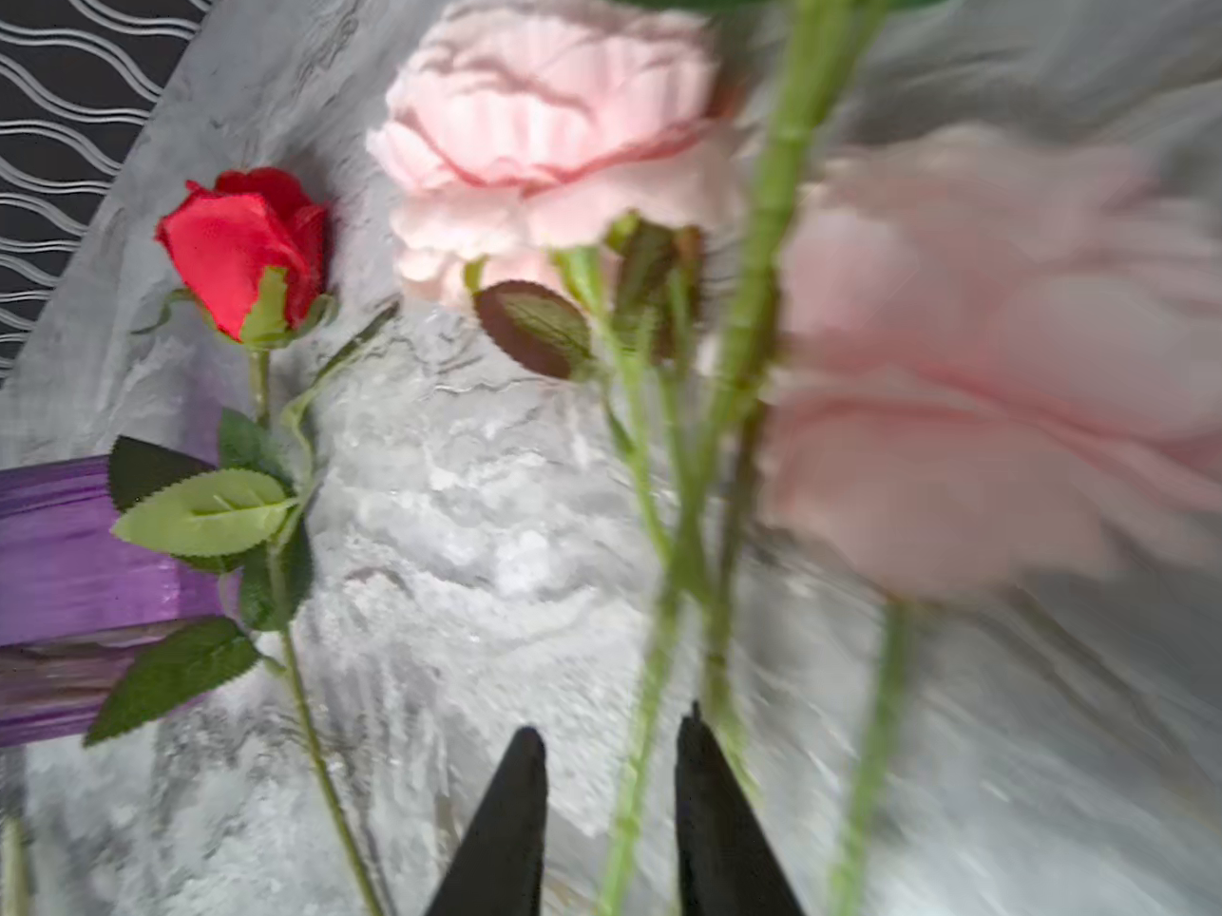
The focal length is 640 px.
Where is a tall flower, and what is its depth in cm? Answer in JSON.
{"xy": [544, 130], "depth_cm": 9.7}
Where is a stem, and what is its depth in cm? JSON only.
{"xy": [887, 704], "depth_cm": 12.2}
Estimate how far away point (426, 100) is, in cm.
10.2
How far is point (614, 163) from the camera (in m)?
0.098
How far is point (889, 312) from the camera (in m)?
0.084
